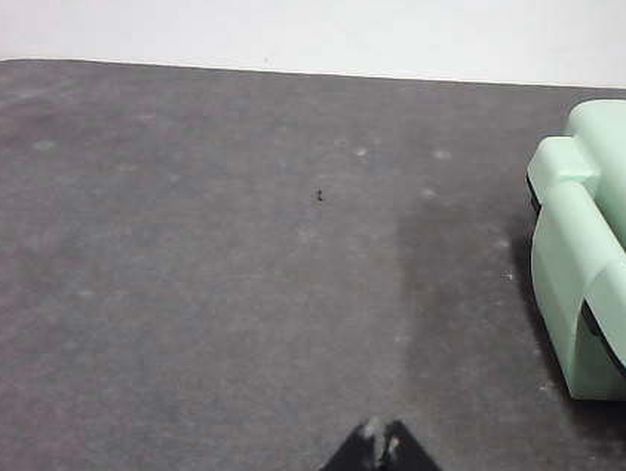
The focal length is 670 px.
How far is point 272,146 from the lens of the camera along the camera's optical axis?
1.774ft

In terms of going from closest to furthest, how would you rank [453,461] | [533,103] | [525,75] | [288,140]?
[453,461] → [288,140] → [533,103] → [525,75]

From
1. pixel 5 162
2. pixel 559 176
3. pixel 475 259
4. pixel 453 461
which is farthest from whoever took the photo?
pixel 5 162

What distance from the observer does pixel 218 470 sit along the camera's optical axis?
0.852 ft

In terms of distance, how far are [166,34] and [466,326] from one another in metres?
0.488

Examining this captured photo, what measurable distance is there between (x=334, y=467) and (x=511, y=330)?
256mm

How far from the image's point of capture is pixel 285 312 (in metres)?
0.348

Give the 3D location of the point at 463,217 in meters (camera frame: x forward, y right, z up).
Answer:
(0.441, 0.100, 0.012)

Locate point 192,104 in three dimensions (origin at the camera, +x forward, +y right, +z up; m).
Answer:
(0.620, -0.105, 0.115)

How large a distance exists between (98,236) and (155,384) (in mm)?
140

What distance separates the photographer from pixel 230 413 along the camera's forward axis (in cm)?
28.6

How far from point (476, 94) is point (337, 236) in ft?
1.051

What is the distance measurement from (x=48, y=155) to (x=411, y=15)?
0.365 meters

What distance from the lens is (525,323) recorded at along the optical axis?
0.339 m

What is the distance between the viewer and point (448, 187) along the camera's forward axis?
48.0 cm

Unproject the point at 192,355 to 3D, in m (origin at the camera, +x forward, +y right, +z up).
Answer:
(0.319, -0.056, -0.056)

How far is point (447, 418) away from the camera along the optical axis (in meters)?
0.281

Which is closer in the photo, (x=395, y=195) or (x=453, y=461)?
(x=453, y=461)

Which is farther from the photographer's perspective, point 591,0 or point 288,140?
point 591,0

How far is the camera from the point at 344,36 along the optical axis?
0.689m

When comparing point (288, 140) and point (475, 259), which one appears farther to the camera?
point (288, 140)

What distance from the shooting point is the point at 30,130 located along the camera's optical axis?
0.559m

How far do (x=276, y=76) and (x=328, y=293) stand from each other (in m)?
0.386
